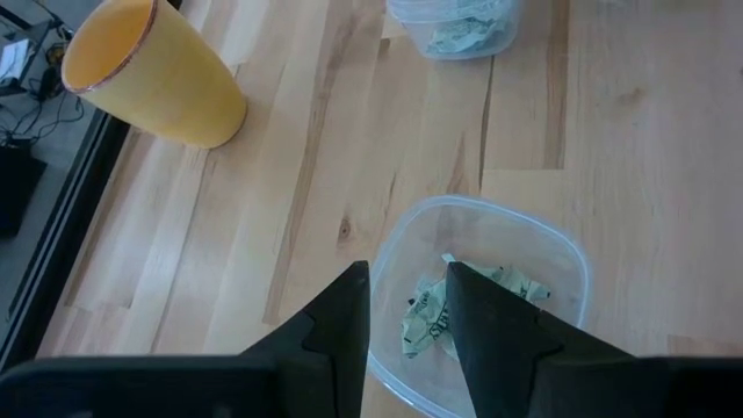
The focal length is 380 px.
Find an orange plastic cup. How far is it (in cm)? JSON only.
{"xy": [143, 67], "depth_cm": 23.0}
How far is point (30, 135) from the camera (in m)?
2.425
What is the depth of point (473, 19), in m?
0.214
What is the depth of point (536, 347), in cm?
6.0
